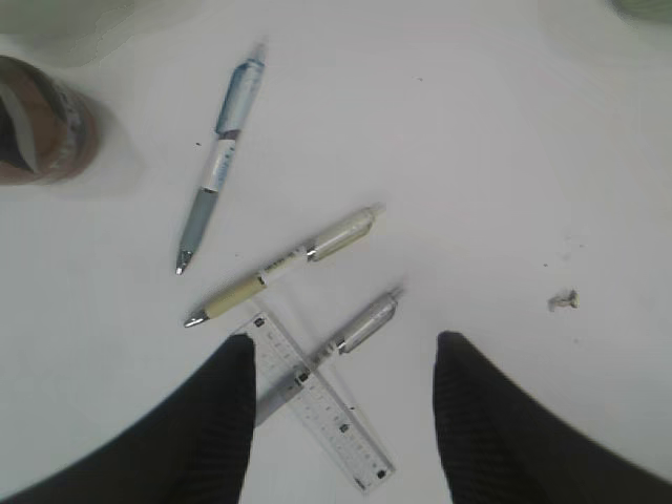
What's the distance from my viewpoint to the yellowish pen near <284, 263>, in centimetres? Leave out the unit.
33.0
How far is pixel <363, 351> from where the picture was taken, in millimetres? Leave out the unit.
354
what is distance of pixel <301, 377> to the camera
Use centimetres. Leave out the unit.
33.8
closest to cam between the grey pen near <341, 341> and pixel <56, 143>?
pixel <56, 143>
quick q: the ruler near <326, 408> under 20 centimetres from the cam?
No
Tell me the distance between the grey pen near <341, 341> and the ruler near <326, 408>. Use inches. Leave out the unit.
2.0
